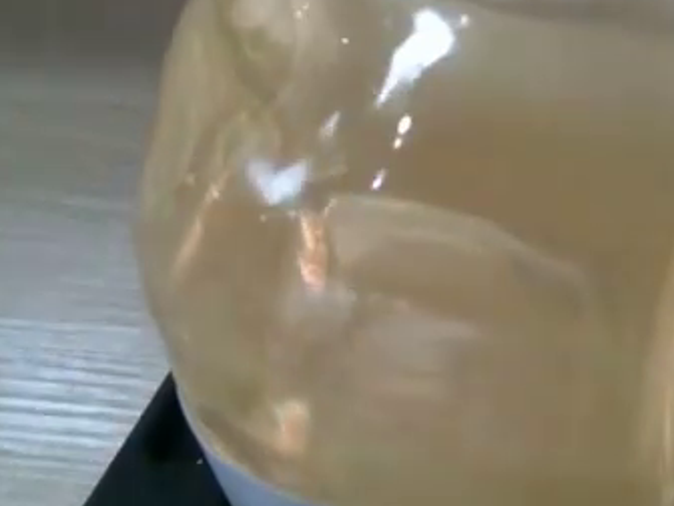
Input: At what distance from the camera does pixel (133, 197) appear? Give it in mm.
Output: Roughly 194 millimeters.
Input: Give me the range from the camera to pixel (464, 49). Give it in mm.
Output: Roughly 220 millimeters.
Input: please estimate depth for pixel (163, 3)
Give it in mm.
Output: Roughly 231 millimeters.
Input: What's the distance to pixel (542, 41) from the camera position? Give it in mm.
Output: Roughly 221 millimeters.
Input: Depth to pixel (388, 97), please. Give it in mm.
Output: Roughly 210 millimeters.
